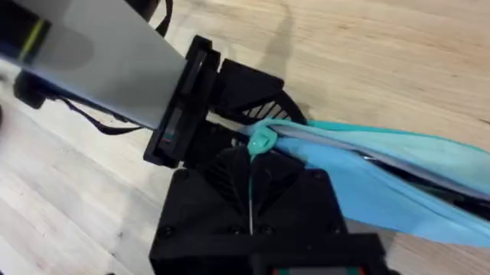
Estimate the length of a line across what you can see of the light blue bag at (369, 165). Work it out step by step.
True size: about 7.9 cm
Endpoints: (361, 221), (376, 128)
Size in the image = sqrt((376 - 361)^2 + (221 - 128)^2) = 94 px
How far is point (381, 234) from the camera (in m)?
0.267
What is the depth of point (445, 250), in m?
0.248
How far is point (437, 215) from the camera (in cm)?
18.9
